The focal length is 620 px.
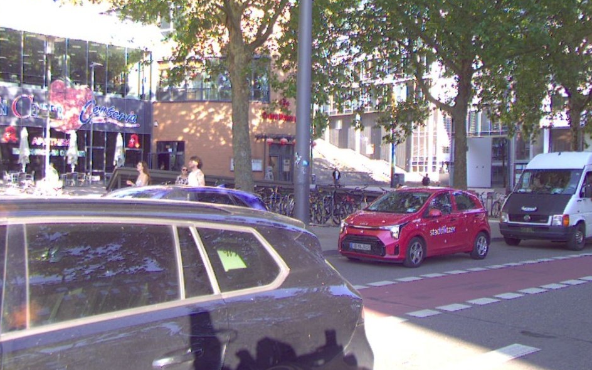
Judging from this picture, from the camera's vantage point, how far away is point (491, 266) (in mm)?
11906

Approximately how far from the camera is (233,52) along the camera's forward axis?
18577 millimetres

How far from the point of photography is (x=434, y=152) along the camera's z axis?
73.4m

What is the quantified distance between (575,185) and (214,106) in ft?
104

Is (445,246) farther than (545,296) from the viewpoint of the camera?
Yes

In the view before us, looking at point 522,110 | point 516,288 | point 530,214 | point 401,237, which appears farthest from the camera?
point 522,110

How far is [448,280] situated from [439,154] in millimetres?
64447

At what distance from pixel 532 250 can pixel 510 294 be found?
259 inches

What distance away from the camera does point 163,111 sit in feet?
149

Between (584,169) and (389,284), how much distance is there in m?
10.0

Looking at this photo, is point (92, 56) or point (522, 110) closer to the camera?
point (522, 110)

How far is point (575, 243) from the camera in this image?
16.0 meters

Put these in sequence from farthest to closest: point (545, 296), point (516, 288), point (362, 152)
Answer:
1. point (362, 152)
2. point (516, 288)
3. point (545, 296)

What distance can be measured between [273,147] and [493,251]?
36.1 meters

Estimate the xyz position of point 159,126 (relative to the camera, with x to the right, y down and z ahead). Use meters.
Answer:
(-10.17, -4.17, 45.61)

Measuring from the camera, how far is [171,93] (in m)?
45.6

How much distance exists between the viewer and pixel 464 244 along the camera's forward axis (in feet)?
42.7

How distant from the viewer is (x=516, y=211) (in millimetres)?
16497

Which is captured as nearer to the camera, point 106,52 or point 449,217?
point 449,217

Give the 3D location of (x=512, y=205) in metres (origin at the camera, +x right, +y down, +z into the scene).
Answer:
(5.56, 0.51, 16.71)

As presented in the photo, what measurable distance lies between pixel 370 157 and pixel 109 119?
42524mm

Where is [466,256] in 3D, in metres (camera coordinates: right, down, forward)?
(3.53, 1.44, 13.32)

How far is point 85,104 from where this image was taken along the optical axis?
42.3 metres
